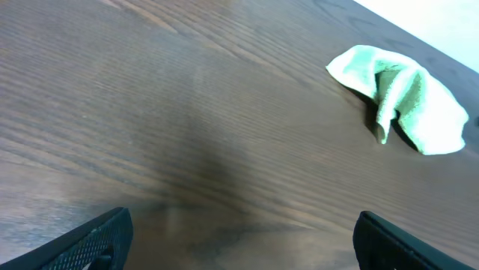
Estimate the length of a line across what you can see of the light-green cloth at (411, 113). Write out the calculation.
True span ≈ 21.2 cm
Opposite edges: (357, 46), (444, 153)
Span in pixels = √((444 - 357)² + (153 - 46)²) = 138 px
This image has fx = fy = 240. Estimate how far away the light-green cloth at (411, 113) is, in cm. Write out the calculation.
Distance = focal length · true span / span in pixels = 240 · 21.2 / 138 = 36.9 cm
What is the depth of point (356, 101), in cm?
35.2
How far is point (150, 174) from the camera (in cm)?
18.8
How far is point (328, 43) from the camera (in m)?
0.401
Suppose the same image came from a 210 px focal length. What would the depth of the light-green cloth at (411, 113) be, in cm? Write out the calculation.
Distance = focal length · true span / span in pixels = 210 · 21.2 / 138 = 32.3 cm
